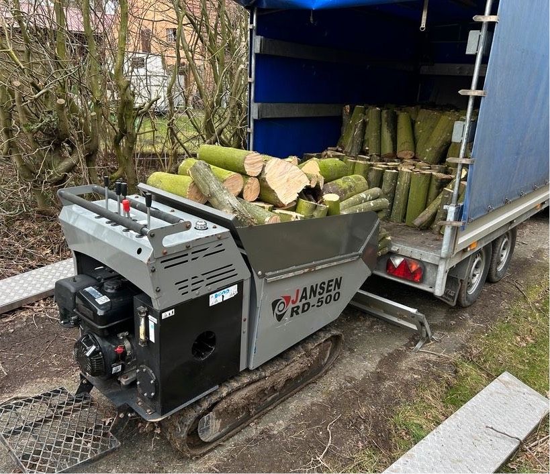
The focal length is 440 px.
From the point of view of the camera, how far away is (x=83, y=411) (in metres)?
2.86

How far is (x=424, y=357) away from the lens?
12.9 ft

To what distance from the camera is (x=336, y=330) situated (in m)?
3.54

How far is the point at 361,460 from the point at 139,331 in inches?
63.8

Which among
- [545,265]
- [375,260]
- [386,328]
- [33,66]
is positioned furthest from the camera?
[545,265]

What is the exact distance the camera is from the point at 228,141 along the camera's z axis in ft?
23.8

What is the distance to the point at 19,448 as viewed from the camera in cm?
255

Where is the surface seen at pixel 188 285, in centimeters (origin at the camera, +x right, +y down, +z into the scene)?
(-44, 25, 228)

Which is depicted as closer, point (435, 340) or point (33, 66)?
point (435, 340)

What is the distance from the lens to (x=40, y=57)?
17.1 feet

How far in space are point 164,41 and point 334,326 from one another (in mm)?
5682

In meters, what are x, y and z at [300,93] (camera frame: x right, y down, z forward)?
(0.29, -1.62, 5.02)

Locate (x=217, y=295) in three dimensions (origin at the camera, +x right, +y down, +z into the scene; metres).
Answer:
(-0.32, 0.32, 2.44)

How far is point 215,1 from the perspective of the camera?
7184mm

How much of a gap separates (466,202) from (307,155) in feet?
7.11

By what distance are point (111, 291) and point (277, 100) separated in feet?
9.87

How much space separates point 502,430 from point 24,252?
5123 mm

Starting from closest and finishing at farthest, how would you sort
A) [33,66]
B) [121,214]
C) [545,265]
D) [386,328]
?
[121,214] → [386,328] → [33,66] → [545,265]

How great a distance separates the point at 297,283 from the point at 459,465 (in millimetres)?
1478

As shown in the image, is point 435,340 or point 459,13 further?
point 459,13

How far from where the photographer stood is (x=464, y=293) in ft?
15.0

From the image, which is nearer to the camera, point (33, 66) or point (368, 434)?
point (368, 434)

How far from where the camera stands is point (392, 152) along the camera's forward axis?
5488 mm
